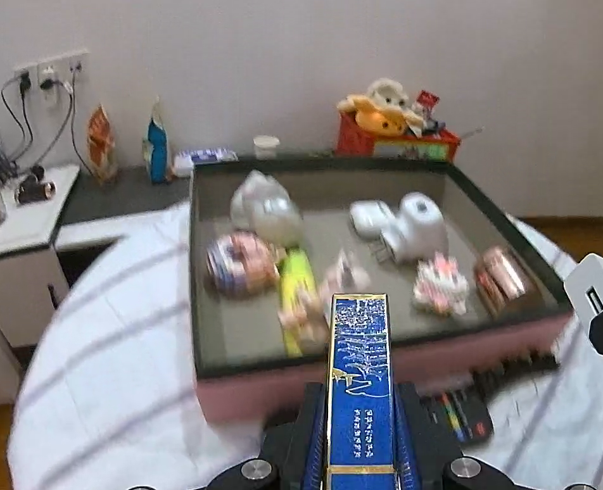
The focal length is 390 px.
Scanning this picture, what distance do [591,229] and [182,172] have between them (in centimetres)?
229.0

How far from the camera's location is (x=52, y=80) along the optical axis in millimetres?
876

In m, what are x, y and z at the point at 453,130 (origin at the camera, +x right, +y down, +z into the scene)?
(0.556, -0.447, 1.355)

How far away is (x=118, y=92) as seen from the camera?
98.3 cm

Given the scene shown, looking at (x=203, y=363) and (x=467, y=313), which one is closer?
(x=203, y=363)

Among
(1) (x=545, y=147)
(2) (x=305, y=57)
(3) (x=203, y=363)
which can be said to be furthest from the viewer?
(1) (x=545, y=147)

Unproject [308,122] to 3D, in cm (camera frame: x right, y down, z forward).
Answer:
(1.4, -39.4, 121.2)

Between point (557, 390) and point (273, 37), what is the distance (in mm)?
1093

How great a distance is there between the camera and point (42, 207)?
864 millimetres

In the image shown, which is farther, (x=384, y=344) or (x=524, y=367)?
(x=524, y=367)

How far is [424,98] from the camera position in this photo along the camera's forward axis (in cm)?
118.5

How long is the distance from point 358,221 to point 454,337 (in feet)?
0.562

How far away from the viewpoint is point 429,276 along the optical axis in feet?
0.957

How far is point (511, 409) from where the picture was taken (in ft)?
0.754

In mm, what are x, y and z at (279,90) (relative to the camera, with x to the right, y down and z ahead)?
(-77, -472, 1125)

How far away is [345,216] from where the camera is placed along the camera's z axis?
1.310 feet

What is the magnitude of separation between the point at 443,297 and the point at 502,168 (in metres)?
1.501

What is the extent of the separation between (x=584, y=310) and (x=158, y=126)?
1010 millimetres

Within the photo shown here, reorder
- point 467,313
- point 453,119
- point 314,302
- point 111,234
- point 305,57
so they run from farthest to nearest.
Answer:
point 453,119, point 305,57, point 111,234, point 467,313, point 314,302

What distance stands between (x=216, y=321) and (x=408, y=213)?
0.181 meters

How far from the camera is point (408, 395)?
100 millimetres

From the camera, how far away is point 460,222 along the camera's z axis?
1.309 feet
